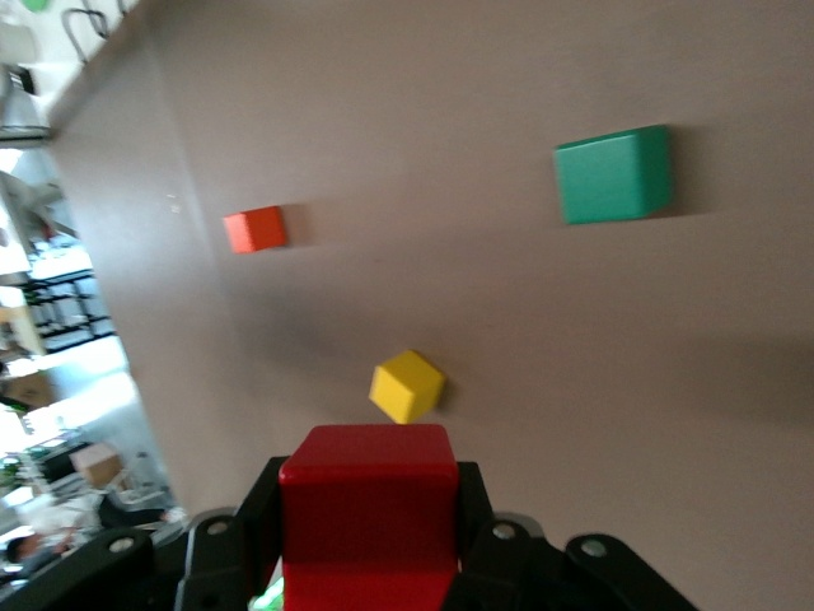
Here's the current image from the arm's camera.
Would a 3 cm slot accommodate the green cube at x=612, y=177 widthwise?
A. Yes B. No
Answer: B.
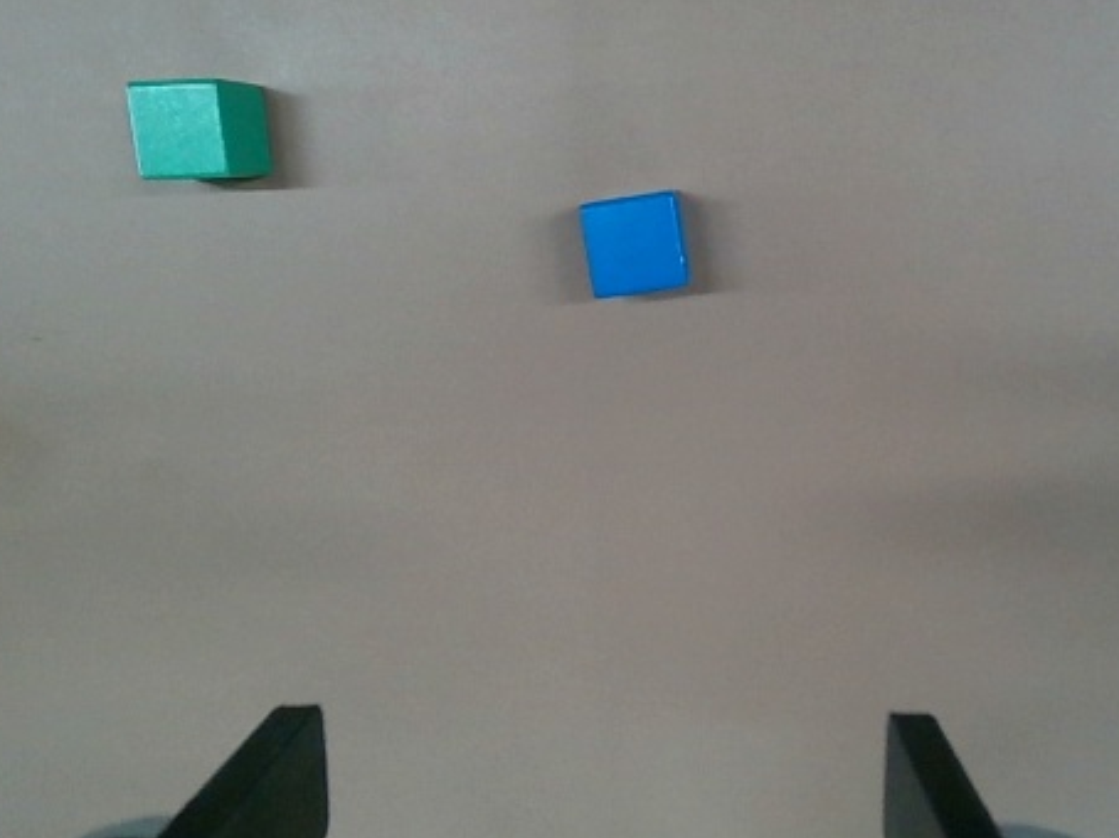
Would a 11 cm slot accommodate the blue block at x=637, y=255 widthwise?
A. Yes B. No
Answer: A.
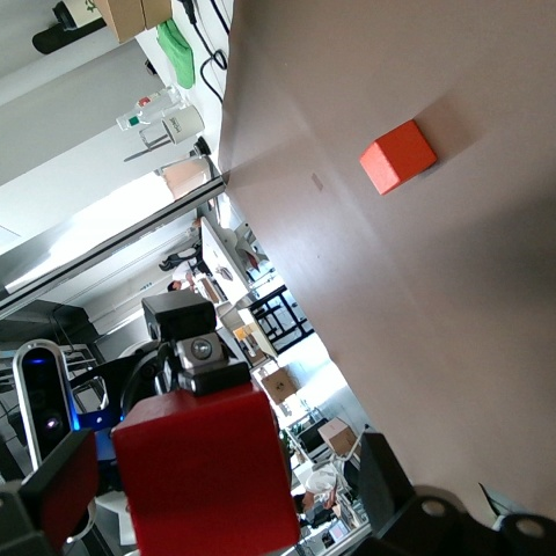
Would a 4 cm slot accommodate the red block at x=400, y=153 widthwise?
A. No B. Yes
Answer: A.
